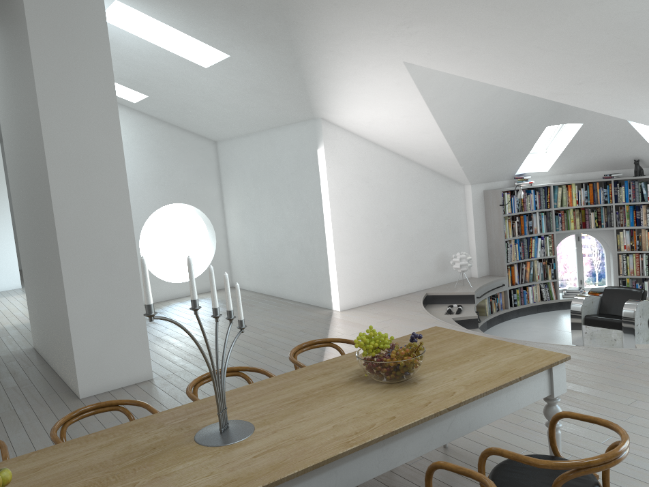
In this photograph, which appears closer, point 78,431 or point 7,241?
point 78,431

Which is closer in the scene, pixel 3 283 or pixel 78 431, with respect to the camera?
pixel 78 431

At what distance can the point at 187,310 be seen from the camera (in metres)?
9.35

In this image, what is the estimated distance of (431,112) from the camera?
6.81 m

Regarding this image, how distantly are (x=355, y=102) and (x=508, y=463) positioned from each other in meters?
5.08

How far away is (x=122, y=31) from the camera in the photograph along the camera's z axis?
6655mm

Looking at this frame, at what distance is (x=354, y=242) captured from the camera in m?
8.33

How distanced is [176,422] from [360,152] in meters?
5.96

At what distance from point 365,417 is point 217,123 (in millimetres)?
7534

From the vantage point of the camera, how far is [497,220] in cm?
941

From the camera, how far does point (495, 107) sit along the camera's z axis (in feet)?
24.1

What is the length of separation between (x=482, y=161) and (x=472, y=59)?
357cm

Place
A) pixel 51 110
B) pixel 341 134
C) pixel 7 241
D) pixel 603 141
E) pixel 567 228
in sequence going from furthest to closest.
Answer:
1. pixel 7 241
2. pixel 567 228
3. pixel 603 141
4. pixel 341 134
5. pixel 51 110

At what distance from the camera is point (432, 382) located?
3045mm

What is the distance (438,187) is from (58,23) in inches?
223

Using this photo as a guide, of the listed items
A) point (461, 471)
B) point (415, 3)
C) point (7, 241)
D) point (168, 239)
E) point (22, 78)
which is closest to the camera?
point (461, 471)

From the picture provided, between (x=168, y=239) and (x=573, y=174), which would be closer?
(x=573, y=174)

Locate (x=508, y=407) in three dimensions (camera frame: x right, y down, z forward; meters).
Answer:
(0.91, 0.82, 3.01)

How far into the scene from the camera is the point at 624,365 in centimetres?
519

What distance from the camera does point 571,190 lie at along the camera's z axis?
377 inches

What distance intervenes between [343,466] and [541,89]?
433 centimetres

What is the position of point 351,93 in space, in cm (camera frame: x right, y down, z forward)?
(31, -170, 683)

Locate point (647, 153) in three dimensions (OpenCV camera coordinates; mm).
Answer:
(4857, -1359, 9004)
